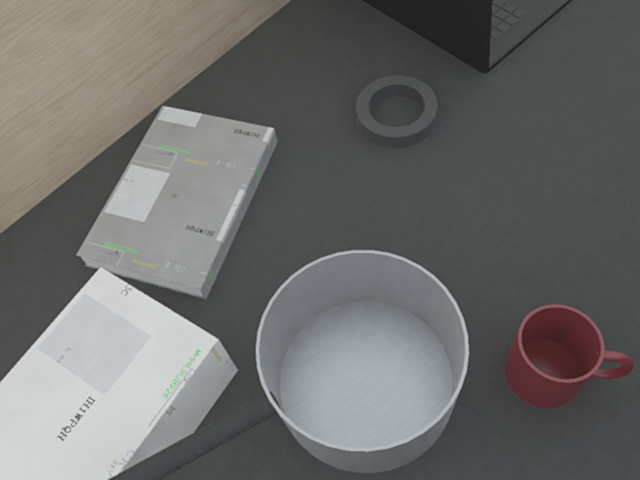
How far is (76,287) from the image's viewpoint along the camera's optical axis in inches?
31.59

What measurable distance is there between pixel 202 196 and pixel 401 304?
0.943 ft

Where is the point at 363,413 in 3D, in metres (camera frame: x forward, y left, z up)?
(0.684, -0.046, -0.184)

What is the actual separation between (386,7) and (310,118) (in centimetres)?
22.5

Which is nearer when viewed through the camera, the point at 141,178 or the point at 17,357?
the point at 17,357

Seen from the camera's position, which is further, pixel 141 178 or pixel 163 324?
pixel 141 178

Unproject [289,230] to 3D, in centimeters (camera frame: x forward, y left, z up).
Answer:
(81.4, 3.9, 1.2)

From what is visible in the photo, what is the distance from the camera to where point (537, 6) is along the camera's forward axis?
95.4 cm

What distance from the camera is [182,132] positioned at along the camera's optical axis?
87.6cm

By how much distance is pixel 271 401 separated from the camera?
23.11 inches

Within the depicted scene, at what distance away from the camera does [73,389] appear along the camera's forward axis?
63.3cm

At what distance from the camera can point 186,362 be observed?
25.02 inches

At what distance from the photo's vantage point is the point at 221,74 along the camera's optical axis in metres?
0.964

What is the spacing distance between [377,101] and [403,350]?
1.212ft

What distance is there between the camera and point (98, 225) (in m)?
0.812

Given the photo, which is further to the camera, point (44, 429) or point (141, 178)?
point (141, 178)

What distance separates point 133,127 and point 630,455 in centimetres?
74.7
